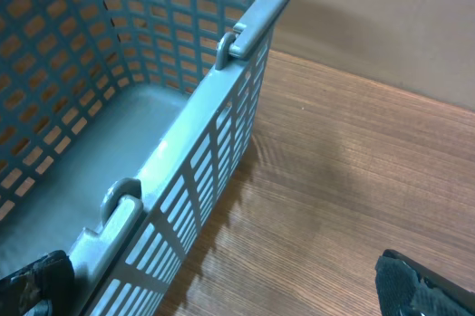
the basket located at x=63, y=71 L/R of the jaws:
left
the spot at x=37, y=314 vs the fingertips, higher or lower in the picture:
lower
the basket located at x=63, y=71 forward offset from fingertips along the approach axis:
32.0 cm
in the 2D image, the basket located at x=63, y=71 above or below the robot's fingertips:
above
